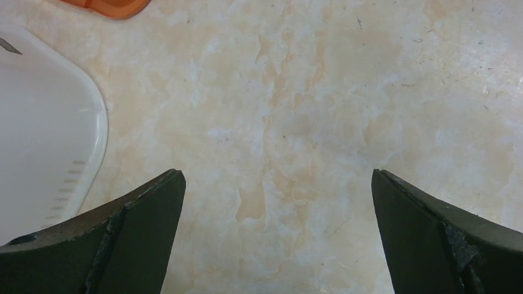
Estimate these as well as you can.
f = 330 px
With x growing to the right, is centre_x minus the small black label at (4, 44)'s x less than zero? No
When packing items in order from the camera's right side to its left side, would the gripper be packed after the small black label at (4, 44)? No
